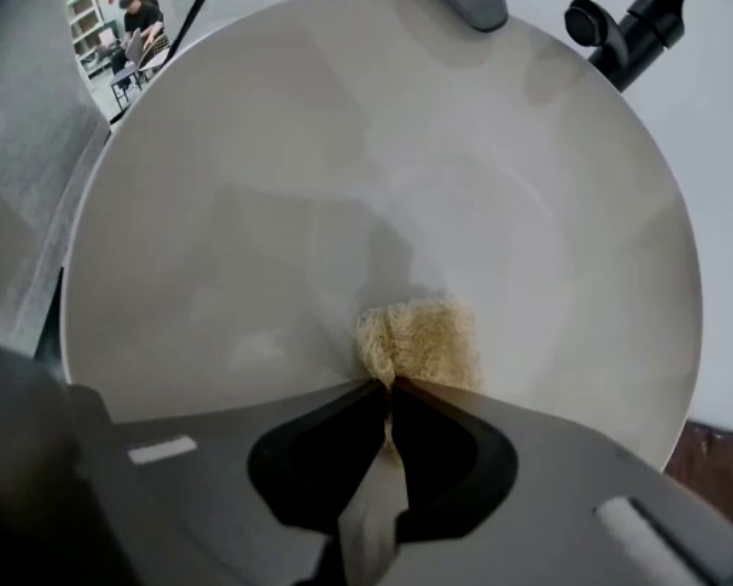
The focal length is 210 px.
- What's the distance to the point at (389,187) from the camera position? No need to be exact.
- It's 0.10 metres away.
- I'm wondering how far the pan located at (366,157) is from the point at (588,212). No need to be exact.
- 0.16 metres
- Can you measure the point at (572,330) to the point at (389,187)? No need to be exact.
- About 0.15 metres.
